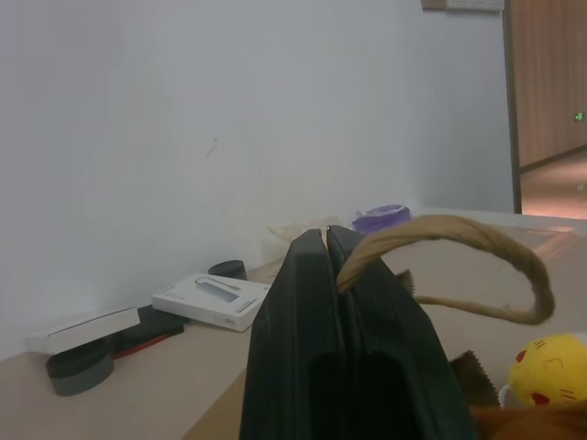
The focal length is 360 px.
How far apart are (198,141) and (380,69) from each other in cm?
46.9

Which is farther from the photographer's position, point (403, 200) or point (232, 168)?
point (403, 200)

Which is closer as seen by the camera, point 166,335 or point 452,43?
point 166,335

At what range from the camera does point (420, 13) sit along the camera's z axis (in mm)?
884

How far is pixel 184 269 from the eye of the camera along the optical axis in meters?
0.646

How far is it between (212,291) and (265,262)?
19.3 centimetres

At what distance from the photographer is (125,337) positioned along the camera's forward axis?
0.486m

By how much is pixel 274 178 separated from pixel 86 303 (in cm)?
39.6

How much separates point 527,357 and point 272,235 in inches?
19.01

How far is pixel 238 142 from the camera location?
0.681 meters

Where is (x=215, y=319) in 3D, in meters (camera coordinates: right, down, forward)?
(-0.105, 0.133, 0.488)

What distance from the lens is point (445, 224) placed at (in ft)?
0.214

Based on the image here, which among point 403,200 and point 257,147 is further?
point 403,200

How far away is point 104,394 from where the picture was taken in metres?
0.401

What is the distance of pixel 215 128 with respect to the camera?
0.658 meters

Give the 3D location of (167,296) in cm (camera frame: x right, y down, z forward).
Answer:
(-18.9, 11.3, 54.0)

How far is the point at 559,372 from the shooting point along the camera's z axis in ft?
0.754
